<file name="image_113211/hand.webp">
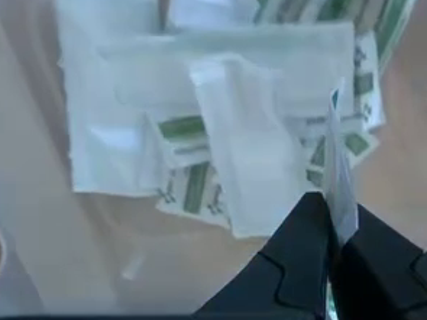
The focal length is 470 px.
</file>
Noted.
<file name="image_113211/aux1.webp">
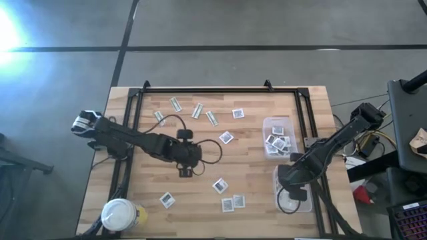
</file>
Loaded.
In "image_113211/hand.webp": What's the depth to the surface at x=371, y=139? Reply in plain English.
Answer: About 168 millimetres.
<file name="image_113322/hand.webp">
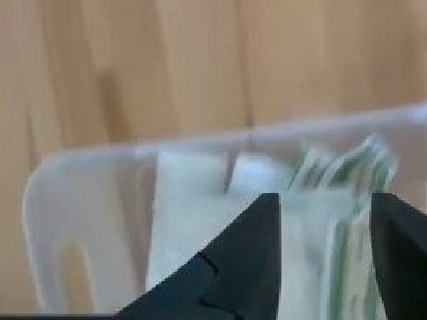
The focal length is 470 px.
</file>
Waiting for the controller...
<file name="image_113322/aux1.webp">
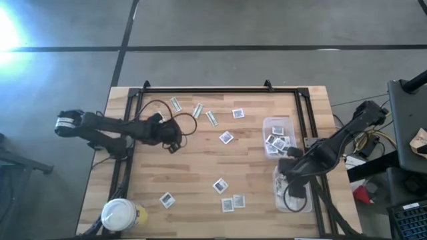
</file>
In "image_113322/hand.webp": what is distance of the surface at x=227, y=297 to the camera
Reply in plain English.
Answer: 63 millimetres from the camera.
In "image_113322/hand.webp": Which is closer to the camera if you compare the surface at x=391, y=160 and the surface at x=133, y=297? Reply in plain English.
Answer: I'd say the surface at x=391, y=160.
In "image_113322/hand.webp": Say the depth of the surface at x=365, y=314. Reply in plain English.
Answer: Close to 251 millimetres.
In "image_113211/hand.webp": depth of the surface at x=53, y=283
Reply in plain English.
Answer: Roughly 253 millimetres.
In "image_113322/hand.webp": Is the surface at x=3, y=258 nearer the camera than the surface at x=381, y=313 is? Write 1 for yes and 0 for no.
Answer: 0
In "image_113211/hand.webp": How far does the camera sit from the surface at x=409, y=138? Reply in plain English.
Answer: 175 millimetres from the camera.
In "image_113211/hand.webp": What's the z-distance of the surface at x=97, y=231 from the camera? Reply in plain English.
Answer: Estimated at 231 millimetres.
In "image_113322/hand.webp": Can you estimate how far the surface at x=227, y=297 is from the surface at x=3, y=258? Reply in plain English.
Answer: Looks like 282 millimetres.
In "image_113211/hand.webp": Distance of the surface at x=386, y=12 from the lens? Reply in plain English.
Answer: 154 millimetres, roughly.
